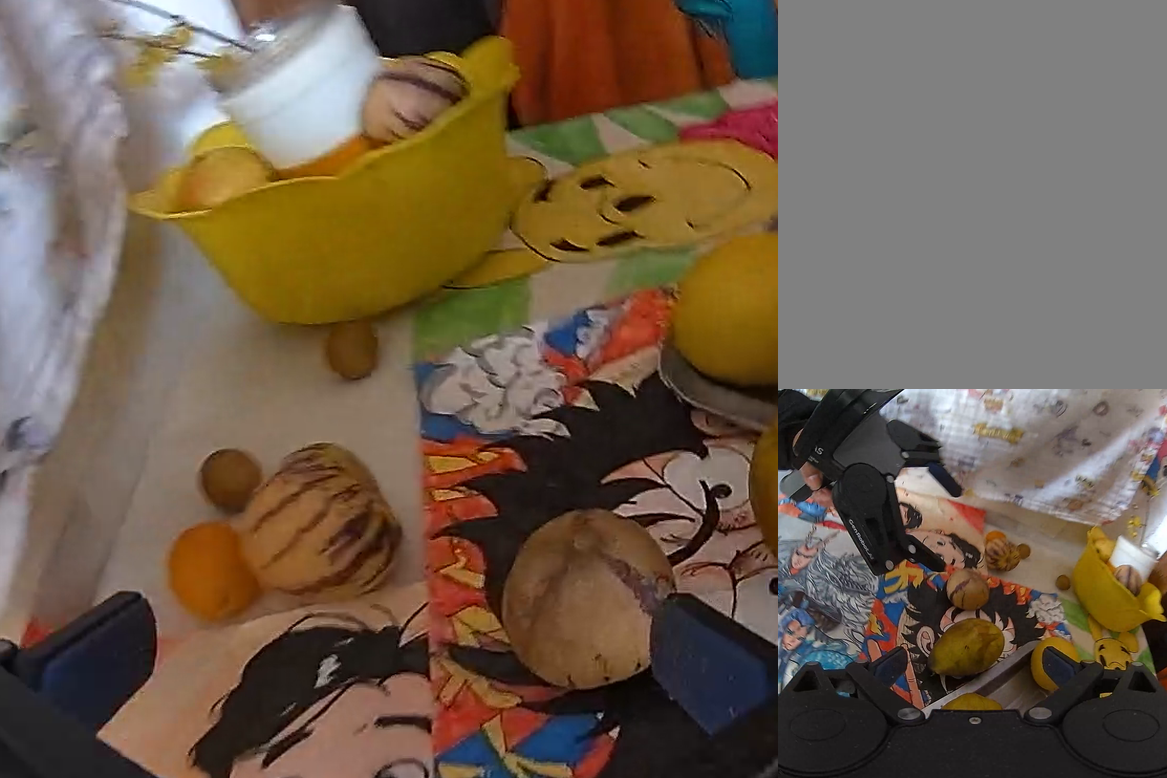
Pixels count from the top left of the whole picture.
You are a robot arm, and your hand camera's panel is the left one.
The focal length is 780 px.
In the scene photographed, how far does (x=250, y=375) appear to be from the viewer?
1.336 ft

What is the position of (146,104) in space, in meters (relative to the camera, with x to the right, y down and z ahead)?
(-0.142, -0.167, 0.418)

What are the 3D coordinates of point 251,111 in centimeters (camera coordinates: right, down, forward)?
(-6.6, -13.4, 35.3)

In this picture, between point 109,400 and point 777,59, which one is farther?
point 777,59

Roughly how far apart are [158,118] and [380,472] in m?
0.269

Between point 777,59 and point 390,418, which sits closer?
point 390,418

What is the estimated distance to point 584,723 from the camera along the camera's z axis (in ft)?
0.625

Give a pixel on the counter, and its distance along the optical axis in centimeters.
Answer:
(292, 397), 37.6 centimeters

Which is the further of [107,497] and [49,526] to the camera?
[107,497]

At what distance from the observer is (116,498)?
34.2cm

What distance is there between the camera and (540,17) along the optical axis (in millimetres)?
693

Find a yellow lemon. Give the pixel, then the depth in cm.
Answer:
(755, 308), 24.5 cm

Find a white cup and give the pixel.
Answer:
[308,88]

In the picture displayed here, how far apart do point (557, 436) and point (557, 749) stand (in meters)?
0.130

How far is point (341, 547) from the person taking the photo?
0.768 feet

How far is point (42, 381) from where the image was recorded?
275mm

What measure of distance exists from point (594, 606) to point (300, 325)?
0.284 m

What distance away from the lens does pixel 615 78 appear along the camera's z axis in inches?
28.63

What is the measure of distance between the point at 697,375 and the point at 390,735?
166 millimetres

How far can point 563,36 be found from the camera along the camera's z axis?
27.70 inches

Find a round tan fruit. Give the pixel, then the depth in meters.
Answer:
(586, 597), 0.182 meters

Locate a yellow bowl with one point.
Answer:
(344,241)

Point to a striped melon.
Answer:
(323, 523)
